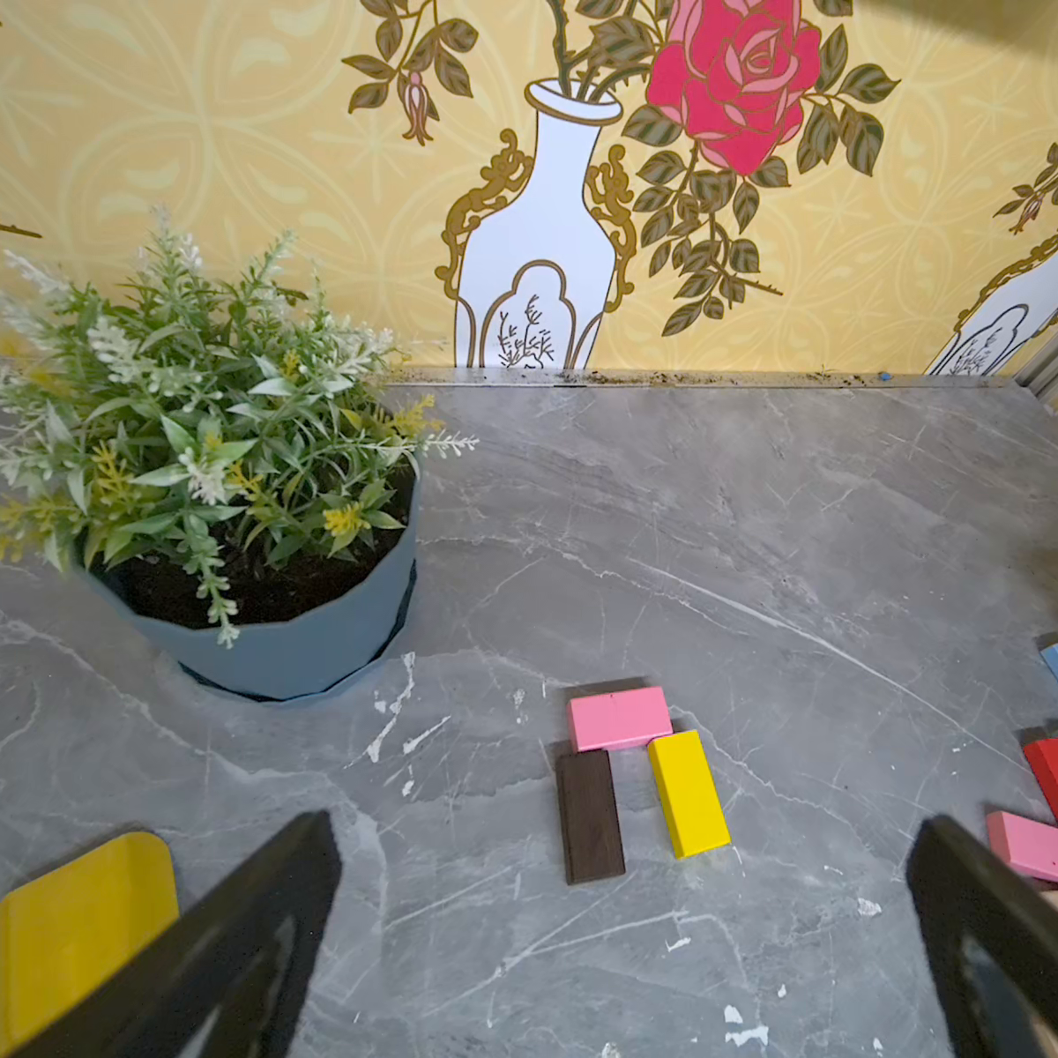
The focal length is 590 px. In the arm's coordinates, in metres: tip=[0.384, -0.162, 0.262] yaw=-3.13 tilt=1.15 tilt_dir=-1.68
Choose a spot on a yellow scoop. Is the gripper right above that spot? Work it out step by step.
Yellow scoop: at (77, 923)
Where the gripper would land: (478, 950)
Error right in the image ≈ -0.167 m
Error up in the image ≈ 0.006 m
Image right, in the arm's axes = (cos(yaw), sin(yaw)) = (cos(-3.13), sin(-3.13)) = (-1.000, -0.012)
Image up, in the arm's axes = (-sin(yaw), cos(yaw)) = (0.012, -1.000)
Move = error right × image right + error up × image up = -0.167 × (-1.000, -0.012) + 0.006 × (0.012, -1.000) = (0.167, -0.004) m
Target = tip + move = (0.384, -0.162) + (0.167, -0.004) = (0.551, -0.166) m
Length of the move = √(0.167² + (-0.004)²) = 0.167 m
Lined up (within 0.02 m)? 0.167 ≥ 0.02, so no
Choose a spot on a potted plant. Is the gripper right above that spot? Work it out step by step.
Potted plant: at (257, 478)
Where the gripper would land: (478, 950)
Error right in the image ≈ -0.106 m
Error up in the image ≈ 0.116 m
Image right, in the arm's axes = (cos(yaw), sin(yaw)) = (cos(-3.13), sin(-3.13)) = (-1.000, -0.012)
Image up, in the arm's axes = (-sin(yaw), cos(yaw)) = (0.012, -1.000)
Move = error right × image right + error up × image up = -0.106 × (-1.000, -0.012) + 0.116 × (0.012, -1.000) = (0.107, -0.115) m
Target = tip + move = (0.384, -0.162) + (0.107, -0.115) = (0.491, -0.277) m
Length of the move = √(0.107² + (-0.115)²) = 0.157 m
Lined up (within 0.02 m)? 0.157 ≥ 0.02, so no
